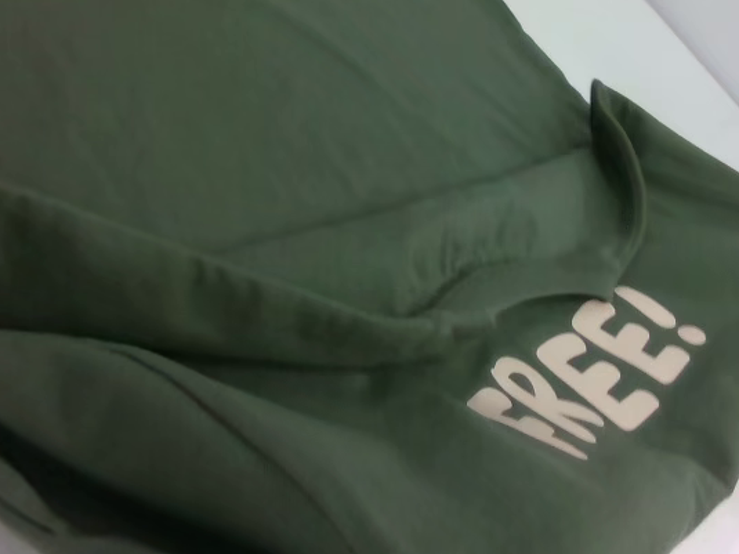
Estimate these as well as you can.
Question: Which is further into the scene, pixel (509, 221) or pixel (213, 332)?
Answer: pixel (509, 221)

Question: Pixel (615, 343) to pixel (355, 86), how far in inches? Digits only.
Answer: 7.2

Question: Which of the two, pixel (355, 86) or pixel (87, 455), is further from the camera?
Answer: pixel (355, 86)

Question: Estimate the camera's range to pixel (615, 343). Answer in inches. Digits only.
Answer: 16.2

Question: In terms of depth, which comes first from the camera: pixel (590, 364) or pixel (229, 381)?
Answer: pixel (229, 381)

